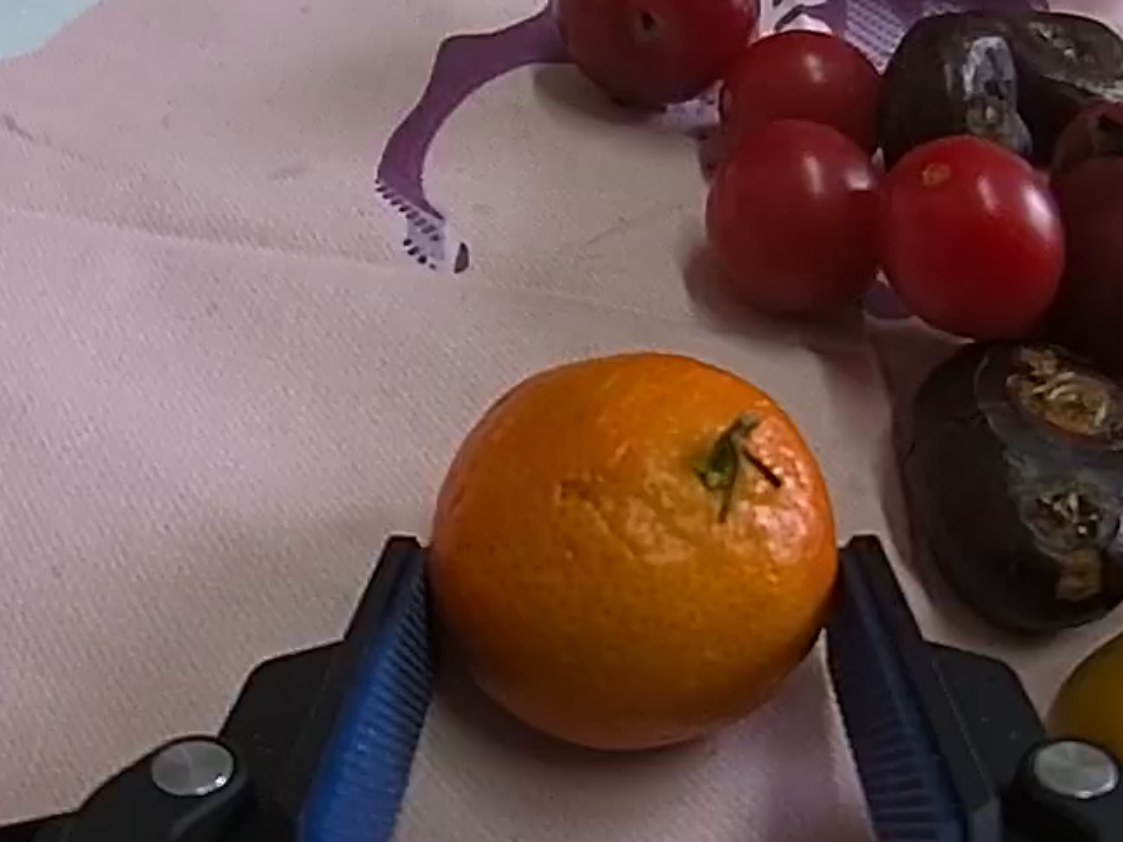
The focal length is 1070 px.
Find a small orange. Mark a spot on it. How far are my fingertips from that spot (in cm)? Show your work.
Where the fingertips would meet: at (627, 585), depth ≈ 13.1 cm
Small orange: at (638, 548), depth ≈ 10.1 cm
Forward = object depth - fingertip depth = 10.1 - 13.1 = -3.0 cm
Right of the fingertips ≈ 0.1 cm
Down from the fingertips ≈ -1.2 cm
Straight-line distance = √(forward² + right² + down²) = √((-3.0)² + 0.1² + (-1.2)²) = 3.2 cm
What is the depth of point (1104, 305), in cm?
15.2
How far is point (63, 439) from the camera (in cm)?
13.2
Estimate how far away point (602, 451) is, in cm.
10.5
